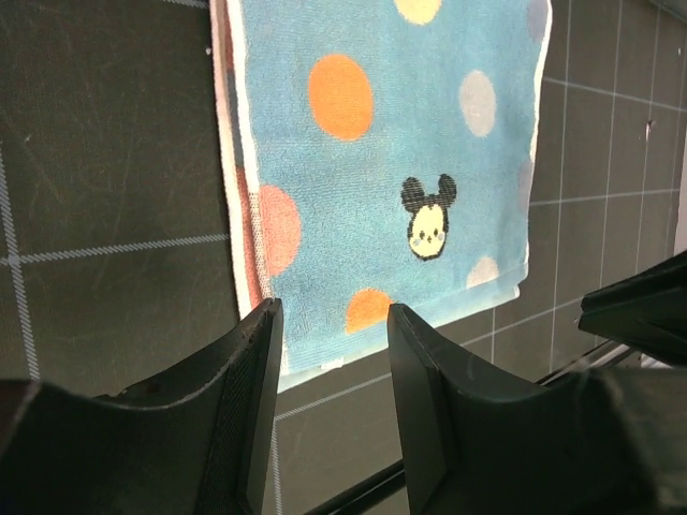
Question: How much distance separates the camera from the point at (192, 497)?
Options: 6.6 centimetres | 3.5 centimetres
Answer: 6.6 centimetres

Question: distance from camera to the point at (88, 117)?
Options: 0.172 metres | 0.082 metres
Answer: 0.172 metres

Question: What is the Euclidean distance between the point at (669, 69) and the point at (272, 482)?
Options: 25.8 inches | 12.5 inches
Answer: 25.8 inches

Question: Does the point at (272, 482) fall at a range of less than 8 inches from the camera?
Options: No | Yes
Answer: No

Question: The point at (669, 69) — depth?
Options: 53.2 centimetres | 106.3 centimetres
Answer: 53.2 centimetres

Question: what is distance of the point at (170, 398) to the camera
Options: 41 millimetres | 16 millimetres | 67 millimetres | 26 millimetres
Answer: 67 millimetres

